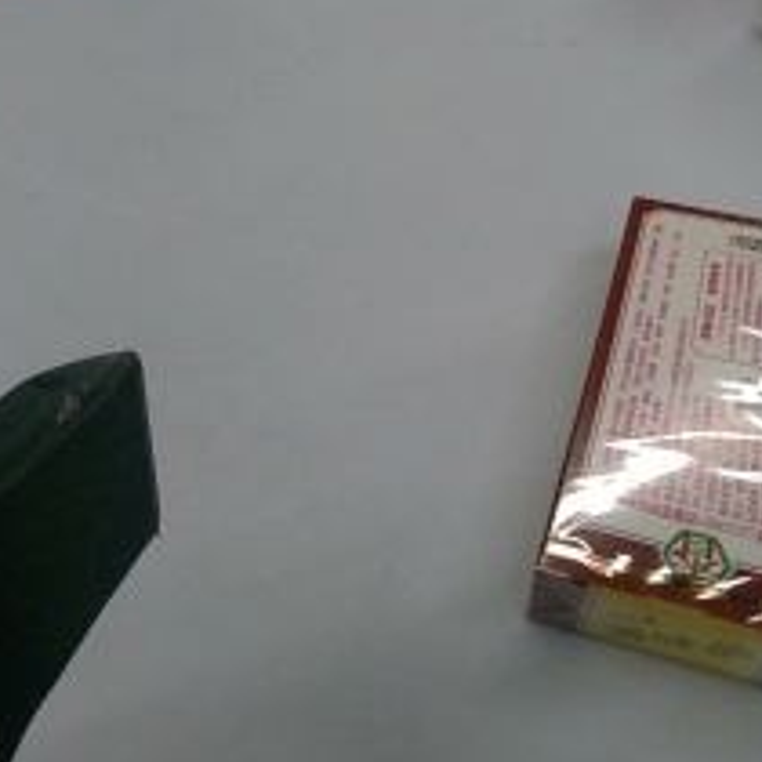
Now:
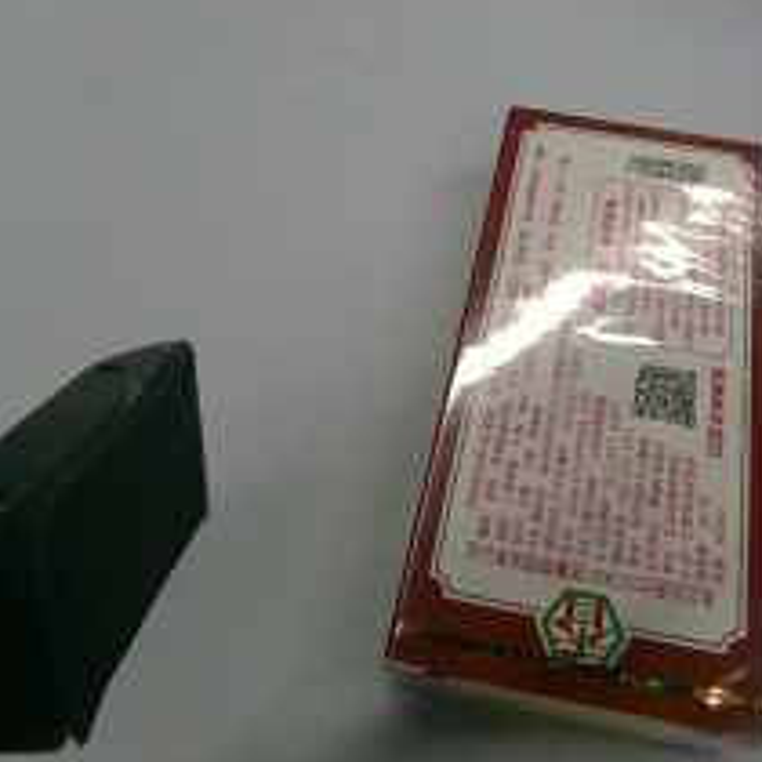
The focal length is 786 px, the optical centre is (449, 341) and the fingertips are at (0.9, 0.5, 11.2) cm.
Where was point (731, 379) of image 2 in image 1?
out of view
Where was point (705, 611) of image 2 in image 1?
out of view
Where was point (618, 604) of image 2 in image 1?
[726, 544]
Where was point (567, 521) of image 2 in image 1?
[683, 482]
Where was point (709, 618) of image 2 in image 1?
out of view
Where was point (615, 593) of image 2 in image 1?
[723, 536]
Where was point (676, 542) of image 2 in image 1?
out of view
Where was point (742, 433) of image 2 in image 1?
out of view
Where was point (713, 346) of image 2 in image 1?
out of view
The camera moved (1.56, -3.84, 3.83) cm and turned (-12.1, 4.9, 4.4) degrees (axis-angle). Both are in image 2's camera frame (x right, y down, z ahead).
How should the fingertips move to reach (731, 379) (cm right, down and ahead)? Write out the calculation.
Same point in image 1: out of view, so can't triangulate
Depth ~ 14.0 cm
Right of the camera = (x - centre x) * depth / focal length = (731 - 449) * 14.0 / 786 = 5.0 cm
Down from the camera = (y - centre y) * depth / focal length = (379 - 341) * 14.0 / 786 = 0.7 cm
Offset = (right, down, depth) - fingertips = (5.0, 0.7, 14.0) - (0.9, 0.5, 11.2) = (4.1, 0.2, 2.8) cm
Would closing now pinch that exact spot? no
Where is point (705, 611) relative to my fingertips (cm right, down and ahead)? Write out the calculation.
Same point in image 1: out of view, so can't triangulate
Depth ~ 12.2 cm
Right of the camera = (x - centre x) * depth / focal length = (705 - 449) * 12.2 / 786 = 4.0 cm
Down from the camera = (y - centre y) * depth / focal length = (611 - 341) * 12.2 / 786 = 4.2 cm
Offset = (right, down, depth) - fingertips = (4.0, 4.2, 12.2) - (0.9, 0.5, 11.2) = (3.1, 3.7, 1.0) cm
Would closing now pinch that exact spot? no
